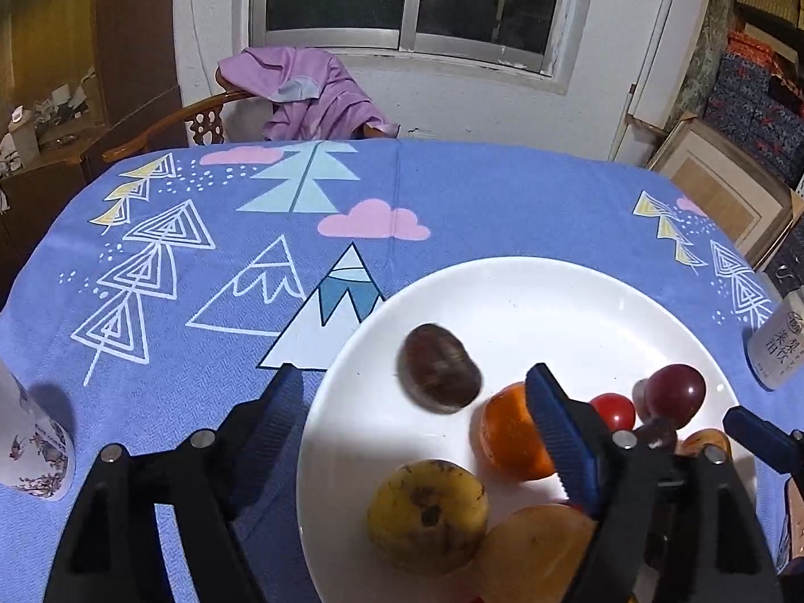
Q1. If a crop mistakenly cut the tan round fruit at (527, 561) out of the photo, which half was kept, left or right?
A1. left

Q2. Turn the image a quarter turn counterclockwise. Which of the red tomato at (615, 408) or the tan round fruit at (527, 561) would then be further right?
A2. the tan round fruit

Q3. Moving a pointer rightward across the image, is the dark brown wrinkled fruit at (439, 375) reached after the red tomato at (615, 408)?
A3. no

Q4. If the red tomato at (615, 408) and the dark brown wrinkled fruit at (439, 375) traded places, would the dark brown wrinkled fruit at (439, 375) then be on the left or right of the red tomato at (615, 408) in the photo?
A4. right

